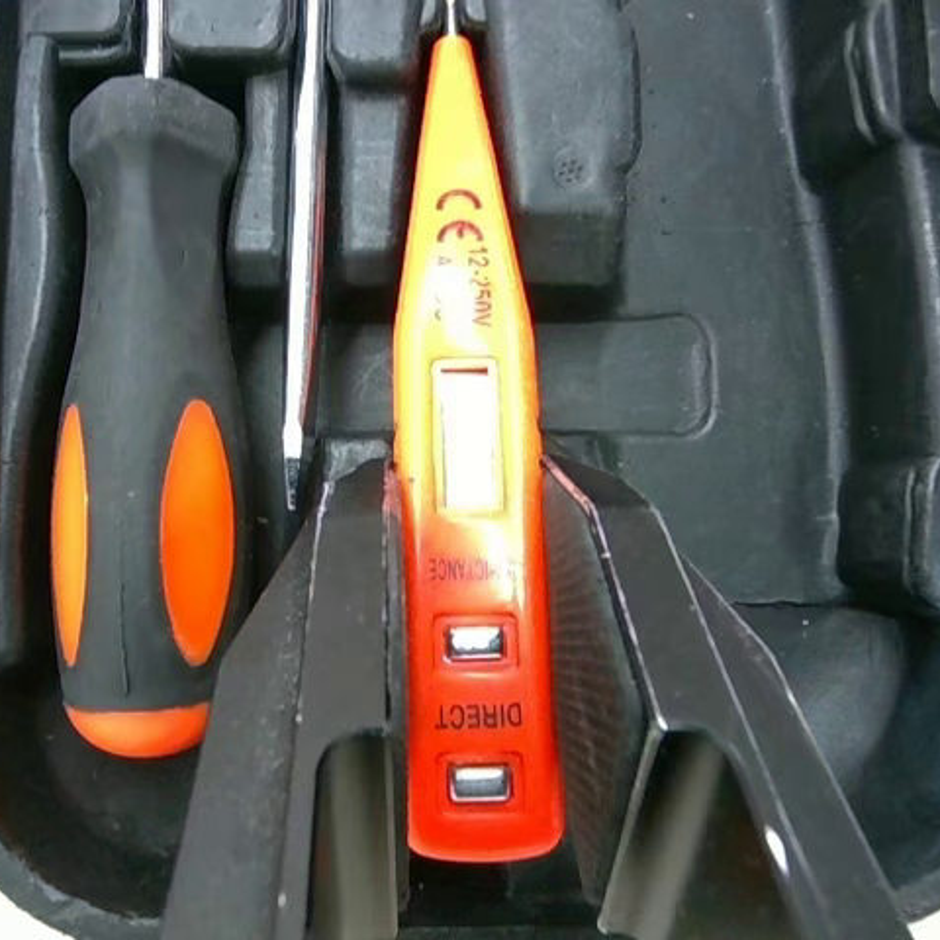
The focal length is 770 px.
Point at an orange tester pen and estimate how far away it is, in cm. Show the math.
Position in the image: (463, 235)
Edges: (395, 434), (540, 429)
Size in pixels = √((540 - 395)² + (434 - 429)²) = 145 px
Actual size ≈ 1.7 cm
Distance from the camera = focal length · actual size / size in pixels = 770 · 1.7 / 145 = 9.0 cm
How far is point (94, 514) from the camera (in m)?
0.095
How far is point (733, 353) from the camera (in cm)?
11.9
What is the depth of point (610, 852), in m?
0.065
